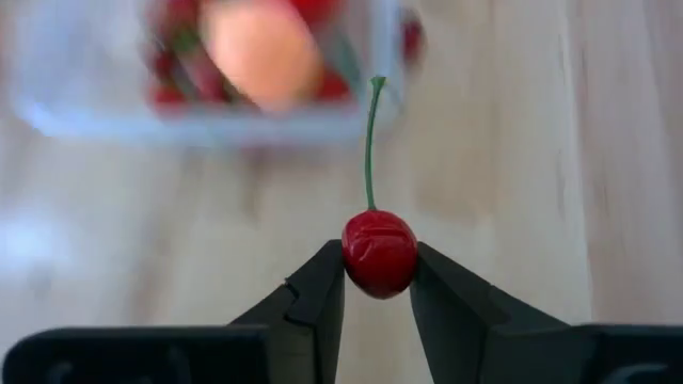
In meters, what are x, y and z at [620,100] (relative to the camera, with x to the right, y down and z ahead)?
(0.158, -0.054, 0.195)

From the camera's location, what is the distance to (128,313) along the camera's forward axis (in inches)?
7.55

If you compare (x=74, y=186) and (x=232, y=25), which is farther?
(x=74, y=186)

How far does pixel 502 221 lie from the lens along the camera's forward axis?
185 millimetres

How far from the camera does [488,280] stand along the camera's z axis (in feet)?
0.584

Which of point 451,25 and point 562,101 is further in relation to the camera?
point 451,25

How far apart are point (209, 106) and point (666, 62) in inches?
10.51

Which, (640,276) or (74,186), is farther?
(74,186)

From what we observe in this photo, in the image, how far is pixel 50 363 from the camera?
0.035 metres

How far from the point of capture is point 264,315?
0.202ft

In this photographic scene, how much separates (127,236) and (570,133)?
0.263 m

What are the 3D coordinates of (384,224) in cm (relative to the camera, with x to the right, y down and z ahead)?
(1.1, 0.8, 9.5)

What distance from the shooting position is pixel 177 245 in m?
0.199

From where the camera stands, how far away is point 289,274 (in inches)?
7.43

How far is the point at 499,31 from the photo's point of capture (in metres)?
0.214

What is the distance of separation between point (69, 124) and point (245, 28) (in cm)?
9.0

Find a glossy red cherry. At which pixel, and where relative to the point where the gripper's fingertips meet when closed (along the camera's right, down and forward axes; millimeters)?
(379,252), offset (-1, -4, -19)

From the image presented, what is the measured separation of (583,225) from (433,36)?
0.141 metres
